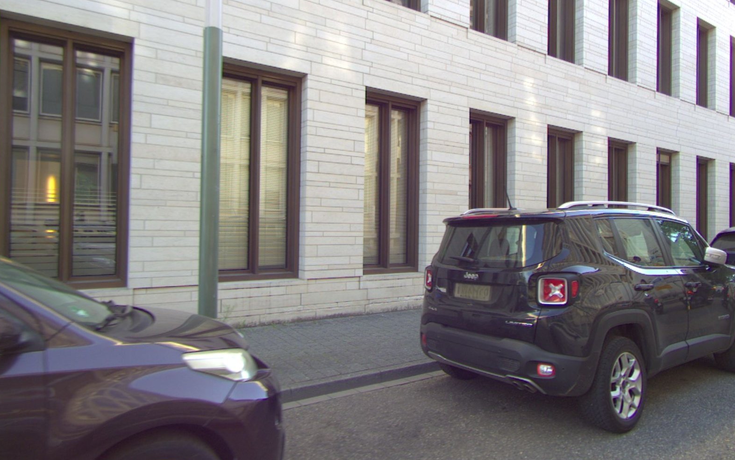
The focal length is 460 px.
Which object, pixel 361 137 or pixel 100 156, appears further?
pixel 100 156

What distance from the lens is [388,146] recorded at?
8.42 metres

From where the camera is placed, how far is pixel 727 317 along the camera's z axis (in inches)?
188

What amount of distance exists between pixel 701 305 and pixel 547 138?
23.4 ft

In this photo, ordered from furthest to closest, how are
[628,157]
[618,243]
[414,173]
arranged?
1. [628,157]
2. [414,173]
3. [618,243]

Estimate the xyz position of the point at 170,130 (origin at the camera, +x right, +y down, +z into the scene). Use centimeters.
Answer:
(-254, -123, 586)

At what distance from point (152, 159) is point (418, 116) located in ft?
15.2

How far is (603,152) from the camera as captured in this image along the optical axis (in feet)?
37.9

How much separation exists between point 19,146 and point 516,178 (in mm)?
10232

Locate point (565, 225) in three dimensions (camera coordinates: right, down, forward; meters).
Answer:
(1.48, -0.03, 3.47)

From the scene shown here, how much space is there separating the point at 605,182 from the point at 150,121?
36.2 ft

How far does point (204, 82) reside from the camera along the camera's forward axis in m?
4.25

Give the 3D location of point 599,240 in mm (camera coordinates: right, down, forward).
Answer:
(1827, 80, 3669)

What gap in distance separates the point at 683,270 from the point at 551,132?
22.0 feet

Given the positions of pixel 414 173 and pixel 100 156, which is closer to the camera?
pixel 414 173

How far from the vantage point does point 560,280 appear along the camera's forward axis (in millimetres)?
3483

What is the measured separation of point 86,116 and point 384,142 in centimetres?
681

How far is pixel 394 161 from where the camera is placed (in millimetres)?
8444

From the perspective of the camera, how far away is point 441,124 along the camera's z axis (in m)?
8.47

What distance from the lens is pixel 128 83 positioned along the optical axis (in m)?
5.69

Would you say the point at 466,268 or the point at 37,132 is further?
the point at 37,132

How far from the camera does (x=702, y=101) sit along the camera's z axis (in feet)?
48.9

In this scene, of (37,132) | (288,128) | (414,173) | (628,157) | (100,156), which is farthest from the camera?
(628,157)
